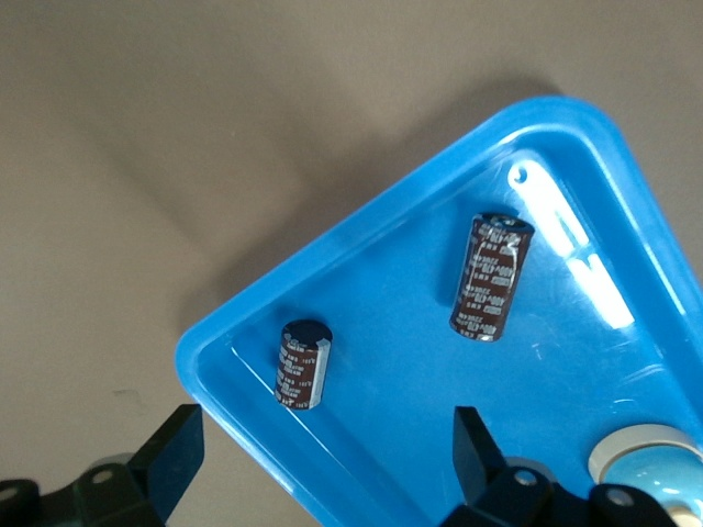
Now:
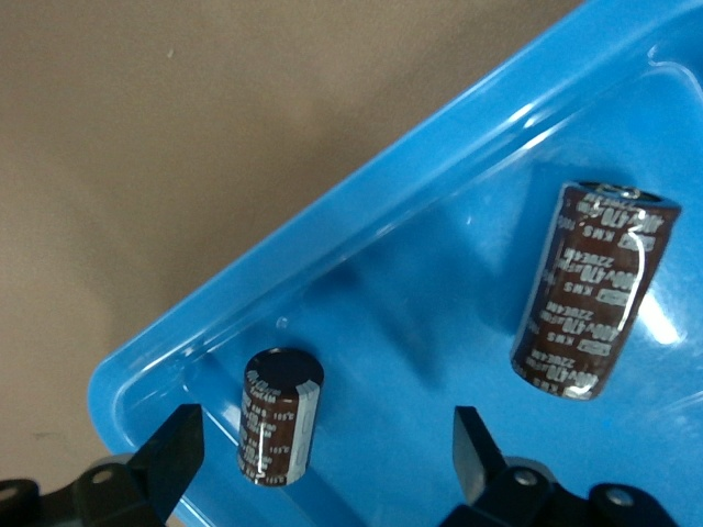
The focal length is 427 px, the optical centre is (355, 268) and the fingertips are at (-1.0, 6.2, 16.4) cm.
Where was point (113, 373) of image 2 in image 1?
[192, 339]
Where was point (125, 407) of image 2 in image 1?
[199, 363]
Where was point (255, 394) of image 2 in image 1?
[290, 347]
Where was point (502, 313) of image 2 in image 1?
[443, 292]
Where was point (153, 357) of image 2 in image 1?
[221, 327]
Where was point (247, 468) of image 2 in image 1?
[283, 398]
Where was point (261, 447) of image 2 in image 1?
[294, 382]
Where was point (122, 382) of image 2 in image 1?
[198, 345]
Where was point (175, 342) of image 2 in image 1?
[235, 317]
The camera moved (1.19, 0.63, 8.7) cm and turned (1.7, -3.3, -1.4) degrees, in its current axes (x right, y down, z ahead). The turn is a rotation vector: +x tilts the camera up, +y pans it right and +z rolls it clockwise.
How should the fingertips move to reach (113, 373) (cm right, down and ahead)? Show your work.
In image 1: (192, 339)
Lens distortion: small
Without the rotation = (192, 339) rotated by (-1.7, 3.3, 1.4) degrees = (217, 347)
Shift in x = 217 - 113 = 104 px
Pixels from centre = 217 - 355 = -138 px
Depth = (focal length * move right - pixels from centre * move ahead) / shift = (427 * 1.19 - (-138) * 8.7) / 104 = (508.13 - (-1200.6)) / 104 = 1708.73 / 104 = 16.4 cm
Right of the camera = (x - centre x) * depth / focal length = (113 - 355) * 16.4 / 427 = -9.3 cm
Down from the camera = (y - centre y) * depth / focal length = (373 - 268) * 16.4 / 427 = 4.0 cm
Offset = (right, down, depth) - fingertips = (-9.3, 4.0, 16.4) - (-1.0, 6.2, 16.4) = (-8.3, -2.2, 0.0) cm
Would the fingertips close on that exact spot? no
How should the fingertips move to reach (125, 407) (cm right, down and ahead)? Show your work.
In image 1: (199, 363)
Lens distortion: small
Without the rotation = (199, 363) rotated by (-1.7, 3.3, 1.4) degrees = (223, 371)
Shift in x = 223 - 125 = 98 px
Pixels from centre = 223 - 355 = -132 px
Depth = (focal length * move right - pixels from centre * move ahead) / shift = (427 * 1.19 - (-132) * 8.7) / 98 = (508.13 - (-1148.4)) / 98 = 1656.53 / 98 = 16.9 cm
Right of the camera = (x - centre x) * depth / focal length = (125 - 355) * 16.9 / 427 = -9.1 cm
Down from the camera = (y - centre y) * depth / focal length = (407 - 268) * 16.9 / 427 = 5.5 cm
Offset = (right, down, depth) - fingertips = (-9.1, 5.5, 16.9) - (-1.0, 6.2, 16.4) = (-8.1, -0.7, 0.5) cm
Would the fingertips close on that exact spot? no
